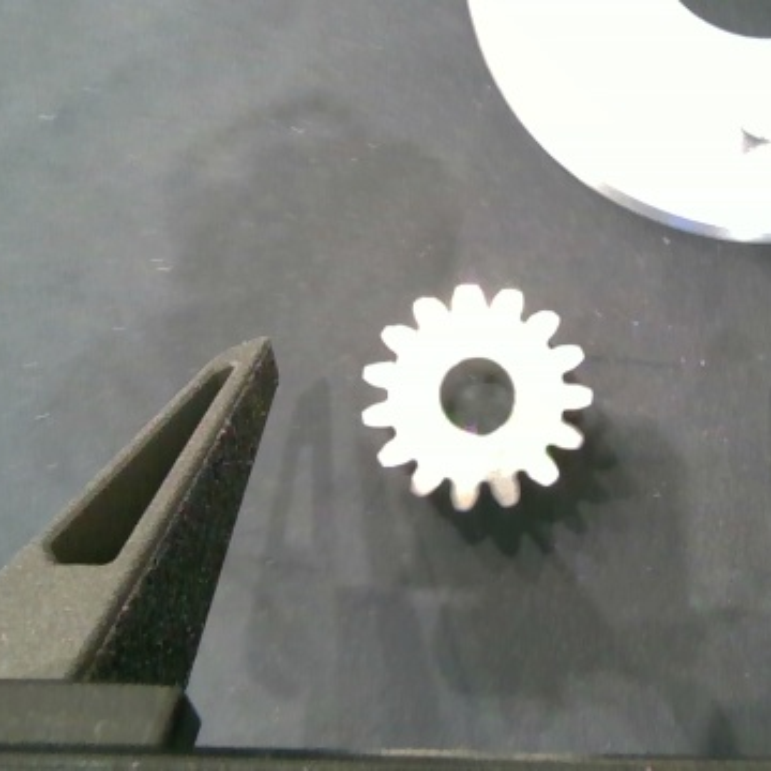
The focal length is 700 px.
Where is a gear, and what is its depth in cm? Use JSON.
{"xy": [472, 330], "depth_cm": 13.2}
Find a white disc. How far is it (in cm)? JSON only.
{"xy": [761, 140], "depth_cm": 14.4}
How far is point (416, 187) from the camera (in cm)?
16.3
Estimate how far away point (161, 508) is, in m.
0.083
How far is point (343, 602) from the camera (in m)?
0.152
